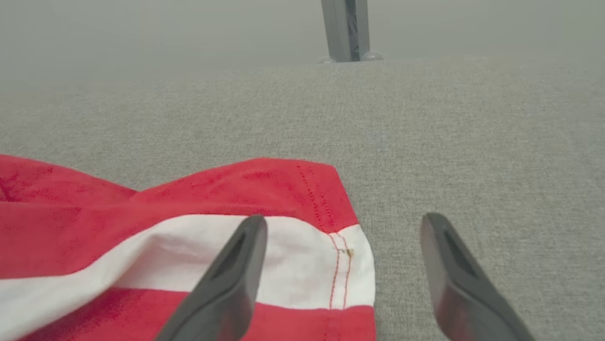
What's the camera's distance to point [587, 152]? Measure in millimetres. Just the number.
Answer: 193
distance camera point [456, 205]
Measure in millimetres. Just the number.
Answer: 177
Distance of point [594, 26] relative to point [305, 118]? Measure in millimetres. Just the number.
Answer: 542
